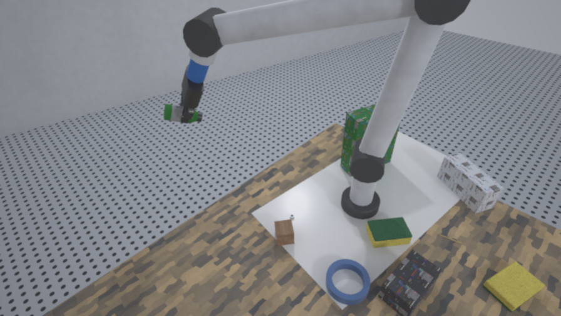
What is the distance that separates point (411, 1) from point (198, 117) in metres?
0.619

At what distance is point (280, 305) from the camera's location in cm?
70.9

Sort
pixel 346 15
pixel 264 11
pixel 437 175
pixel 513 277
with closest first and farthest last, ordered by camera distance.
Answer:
1. pixel 346 15
2. pixel 264 11
3. pixel 513 277
4. pixel 437 175

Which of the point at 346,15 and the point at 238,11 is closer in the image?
the point at 346,15

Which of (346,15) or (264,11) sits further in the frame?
(264,11)

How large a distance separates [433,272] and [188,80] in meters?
0.741

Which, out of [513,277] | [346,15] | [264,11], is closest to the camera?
[346,15]

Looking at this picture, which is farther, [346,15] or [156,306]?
[156,306]

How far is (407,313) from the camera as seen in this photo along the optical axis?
0.656 metres

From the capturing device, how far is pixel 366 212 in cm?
86.4

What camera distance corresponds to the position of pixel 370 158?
75.0 centimetres

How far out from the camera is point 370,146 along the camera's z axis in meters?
0.745

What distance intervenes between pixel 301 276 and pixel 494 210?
0.599 metres

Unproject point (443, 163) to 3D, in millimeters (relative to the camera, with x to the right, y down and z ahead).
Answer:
(509, 19, 963)

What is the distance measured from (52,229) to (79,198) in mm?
285

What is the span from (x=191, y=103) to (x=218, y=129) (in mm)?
2135

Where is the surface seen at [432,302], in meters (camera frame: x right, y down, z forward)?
(0.345, 0.328, 0.701)

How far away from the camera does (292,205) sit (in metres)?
0.935

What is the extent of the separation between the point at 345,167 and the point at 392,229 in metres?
0.276

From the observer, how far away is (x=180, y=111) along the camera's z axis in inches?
34.48

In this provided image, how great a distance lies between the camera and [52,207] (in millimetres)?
2232

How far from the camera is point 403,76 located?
2.019 feet

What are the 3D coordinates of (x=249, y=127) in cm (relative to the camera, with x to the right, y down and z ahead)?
(-29.2, -28.7, 291.0)
